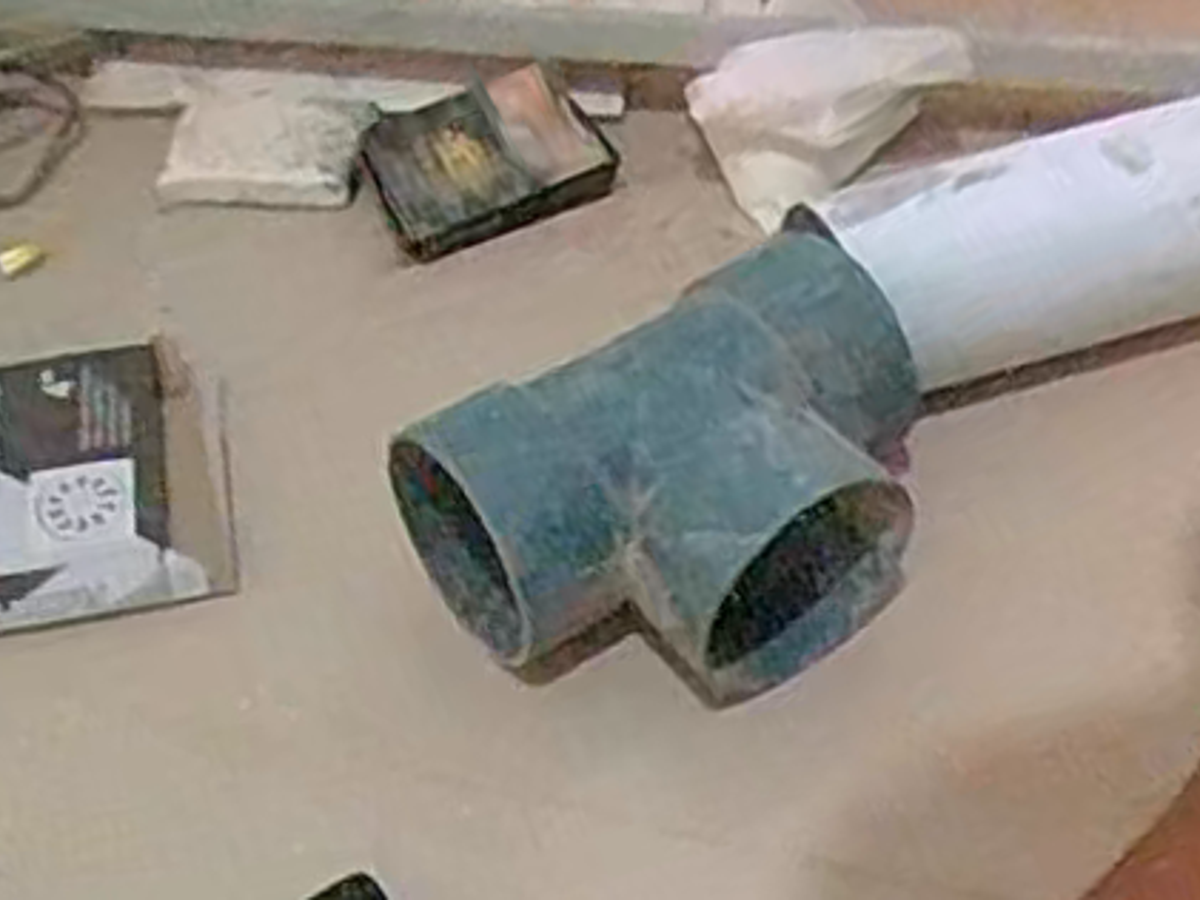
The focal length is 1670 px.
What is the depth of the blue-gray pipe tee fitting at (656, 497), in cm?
52.5
